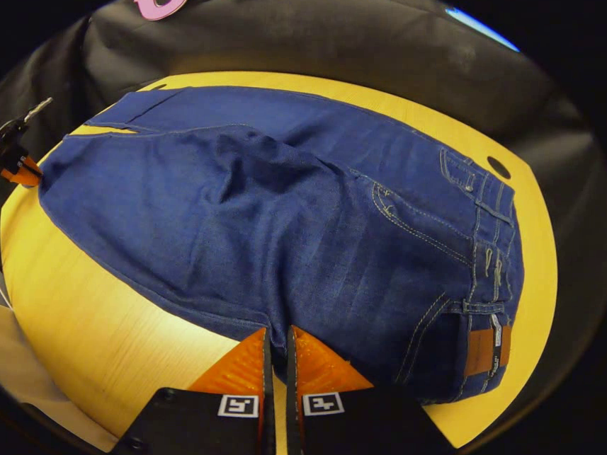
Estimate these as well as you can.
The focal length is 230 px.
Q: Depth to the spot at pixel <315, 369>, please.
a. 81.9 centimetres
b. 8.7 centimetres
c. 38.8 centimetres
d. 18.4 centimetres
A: b
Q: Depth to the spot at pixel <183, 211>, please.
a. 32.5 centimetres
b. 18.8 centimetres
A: b
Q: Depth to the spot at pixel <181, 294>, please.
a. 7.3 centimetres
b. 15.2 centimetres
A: b
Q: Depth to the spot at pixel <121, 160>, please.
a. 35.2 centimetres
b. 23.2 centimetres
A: b
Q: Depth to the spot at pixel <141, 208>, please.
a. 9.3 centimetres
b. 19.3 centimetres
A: b
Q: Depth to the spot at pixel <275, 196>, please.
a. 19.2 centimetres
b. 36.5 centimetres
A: a
